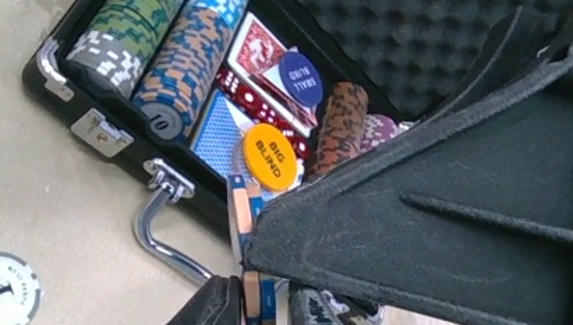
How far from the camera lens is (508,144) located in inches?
5.30

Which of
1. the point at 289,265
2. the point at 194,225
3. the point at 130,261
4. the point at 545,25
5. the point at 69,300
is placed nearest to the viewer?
the point at 289,265

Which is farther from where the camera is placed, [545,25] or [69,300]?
[69,300]

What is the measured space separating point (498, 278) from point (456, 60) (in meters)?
0.430

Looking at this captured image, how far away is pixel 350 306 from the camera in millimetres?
423

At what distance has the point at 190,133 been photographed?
38.3 centimetres

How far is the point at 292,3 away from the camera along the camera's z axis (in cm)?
50.1

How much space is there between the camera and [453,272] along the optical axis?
13.1 centimetres

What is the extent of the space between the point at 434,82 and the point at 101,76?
1.071ft

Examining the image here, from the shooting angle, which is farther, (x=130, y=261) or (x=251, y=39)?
(x=251, y=39)

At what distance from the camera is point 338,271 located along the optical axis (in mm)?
129

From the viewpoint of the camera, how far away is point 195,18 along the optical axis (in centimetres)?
40.2

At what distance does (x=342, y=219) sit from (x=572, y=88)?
0.060m

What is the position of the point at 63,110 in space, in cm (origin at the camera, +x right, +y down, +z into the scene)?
(-12.3, -2.8, 33.4)

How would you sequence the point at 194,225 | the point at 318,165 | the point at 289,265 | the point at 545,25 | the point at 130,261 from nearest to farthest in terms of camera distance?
the point at 289,265, the point at 545,25, the point at 130,261, the point at 194,225, the point at 318,165

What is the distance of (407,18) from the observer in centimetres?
51.2

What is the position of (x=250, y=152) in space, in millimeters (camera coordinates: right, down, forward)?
(-24, -6, 399)

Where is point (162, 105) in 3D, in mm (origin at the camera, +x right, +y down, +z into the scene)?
(-73, -33, 355)

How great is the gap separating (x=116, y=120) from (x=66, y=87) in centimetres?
3.1

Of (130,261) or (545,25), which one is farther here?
(130,261)

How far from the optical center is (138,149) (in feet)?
1.130

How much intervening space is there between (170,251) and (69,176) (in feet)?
0.239

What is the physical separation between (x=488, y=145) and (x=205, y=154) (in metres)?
0.266
